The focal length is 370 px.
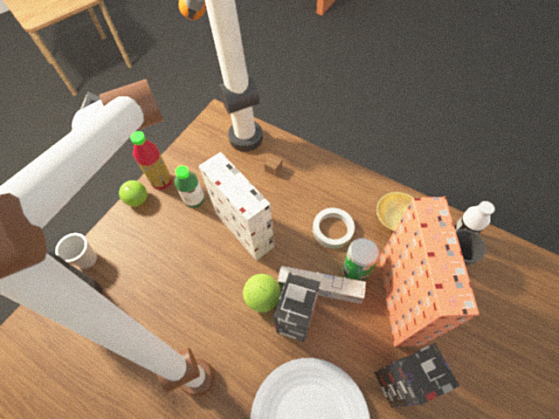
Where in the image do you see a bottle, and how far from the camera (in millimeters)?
(151, 161), 924 millimeters

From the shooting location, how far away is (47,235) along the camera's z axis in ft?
6.008

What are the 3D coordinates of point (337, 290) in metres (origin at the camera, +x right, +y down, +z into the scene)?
(0.130, 0.180, 0.831)

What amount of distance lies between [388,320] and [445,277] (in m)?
0.289

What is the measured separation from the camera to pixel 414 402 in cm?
60.8

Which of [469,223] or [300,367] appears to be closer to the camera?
[300,367]

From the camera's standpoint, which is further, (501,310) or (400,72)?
(400,72)

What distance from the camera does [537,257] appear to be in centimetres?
90.5

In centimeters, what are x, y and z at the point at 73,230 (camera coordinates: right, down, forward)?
(-101.6, 10.6, 183.9)

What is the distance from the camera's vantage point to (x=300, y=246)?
93.6 cm

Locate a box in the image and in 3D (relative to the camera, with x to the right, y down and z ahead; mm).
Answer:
[417,378], at (221, 272, 599)

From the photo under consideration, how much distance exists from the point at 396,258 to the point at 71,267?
67.5cm

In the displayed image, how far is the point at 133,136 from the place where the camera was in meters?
0.878

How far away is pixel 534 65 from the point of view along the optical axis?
2319 mm

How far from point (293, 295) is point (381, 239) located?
1.078 ft

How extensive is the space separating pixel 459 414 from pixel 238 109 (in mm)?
837

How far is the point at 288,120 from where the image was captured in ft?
7.053

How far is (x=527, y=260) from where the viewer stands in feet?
2.960

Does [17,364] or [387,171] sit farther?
[387,171]
